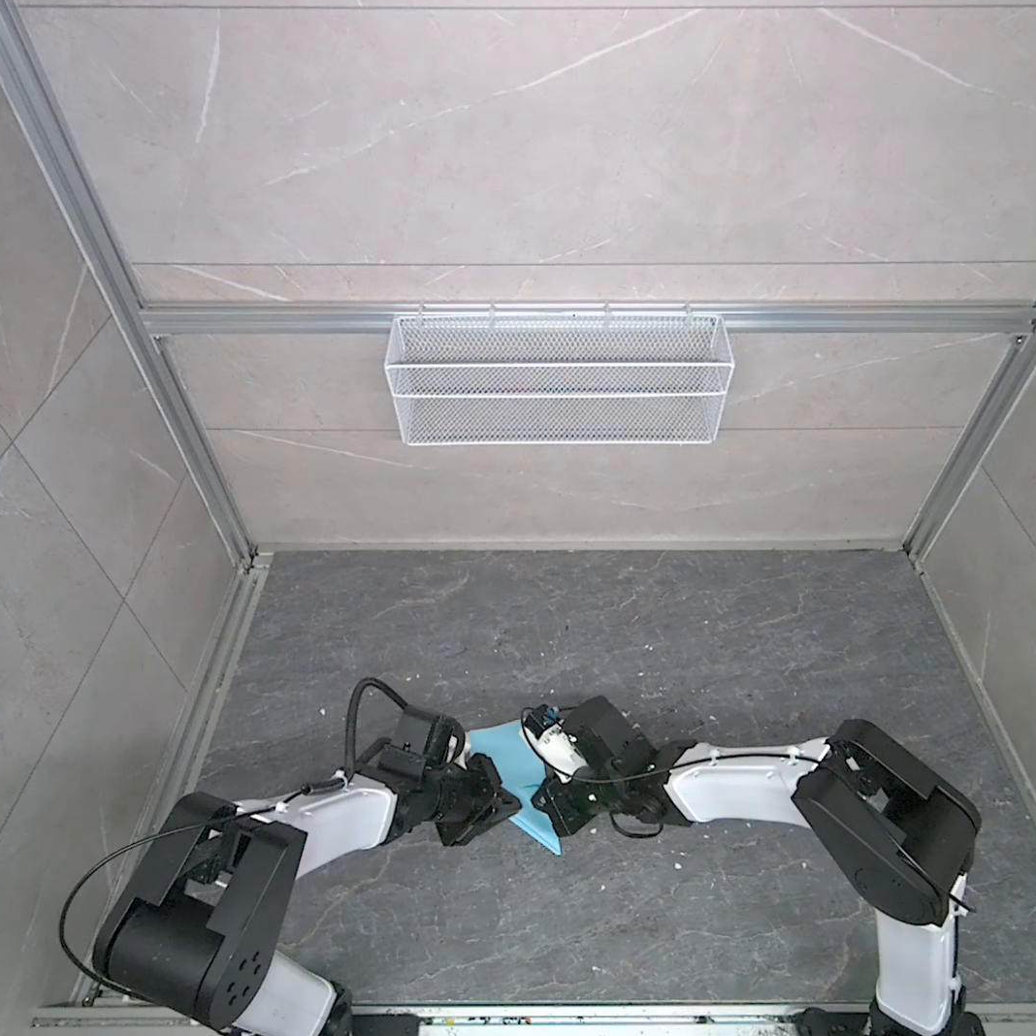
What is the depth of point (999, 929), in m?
0.834
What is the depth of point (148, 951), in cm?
44.3
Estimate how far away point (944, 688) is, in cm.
105.6
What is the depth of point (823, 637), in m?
1.118
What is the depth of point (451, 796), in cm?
79.3
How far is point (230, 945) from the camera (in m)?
0.440
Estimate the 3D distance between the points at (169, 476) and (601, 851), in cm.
82.4
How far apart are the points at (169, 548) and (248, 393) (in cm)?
26.0
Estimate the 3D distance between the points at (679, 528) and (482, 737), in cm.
51.6
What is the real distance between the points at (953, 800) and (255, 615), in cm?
100.5
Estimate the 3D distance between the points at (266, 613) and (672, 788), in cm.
76.5
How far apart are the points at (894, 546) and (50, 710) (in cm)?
129.8
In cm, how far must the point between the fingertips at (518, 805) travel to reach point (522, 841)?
4.5
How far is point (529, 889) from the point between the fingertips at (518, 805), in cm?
10.1
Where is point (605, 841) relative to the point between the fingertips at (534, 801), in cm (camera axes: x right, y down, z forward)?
9.1, 4.2, -3.0
